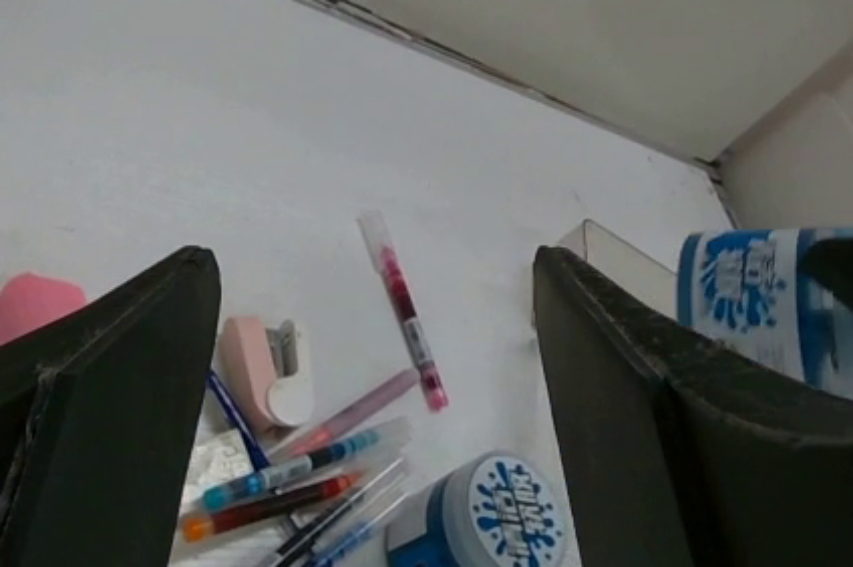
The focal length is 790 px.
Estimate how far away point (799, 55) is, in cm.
87.2
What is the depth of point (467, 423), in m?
0.486
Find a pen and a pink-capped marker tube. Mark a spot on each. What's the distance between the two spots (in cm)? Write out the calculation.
Pen: pixel (391, 435), depth ≈ 44.0 cm
Pink-capped marker tube: pixel (373, 224), depth ≈ 54.3 cm
Difference in the image plane ≈ 11.3 cm
Depth difference = 54.3 − 44.0 = 10.3 cm
Distance = √(difference in the image plane² + depth difference²) = √(11.3² + 10.3²) = 15.3 cm
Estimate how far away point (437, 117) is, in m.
0.674
